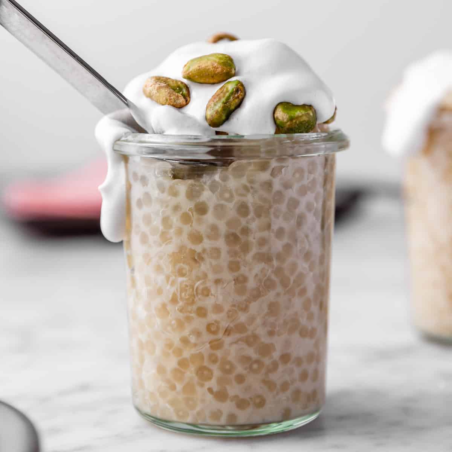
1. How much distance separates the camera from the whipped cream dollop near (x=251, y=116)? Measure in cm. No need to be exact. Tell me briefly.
Close to 28 cm.
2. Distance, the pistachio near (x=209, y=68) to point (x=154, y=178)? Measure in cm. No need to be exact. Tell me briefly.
About 3 cm.
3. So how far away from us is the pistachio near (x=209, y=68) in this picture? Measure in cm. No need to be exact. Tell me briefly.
28 cm from the camera.
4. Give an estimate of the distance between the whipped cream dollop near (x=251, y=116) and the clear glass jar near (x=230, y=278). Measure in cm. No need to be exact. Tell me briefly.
Looks like 4 cm.
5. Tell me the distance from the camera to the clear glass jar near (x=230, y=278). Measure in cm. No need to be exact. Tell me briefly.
Looks like 28 cm.
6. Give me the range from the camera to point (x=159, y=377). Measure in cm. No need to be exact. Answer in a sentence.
Point (x=159, y=377) sits about 30 cm away.
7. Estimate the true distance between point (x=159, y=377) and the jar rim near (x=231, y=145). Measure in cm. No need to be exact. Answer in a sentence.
My estimate is 7 cm.
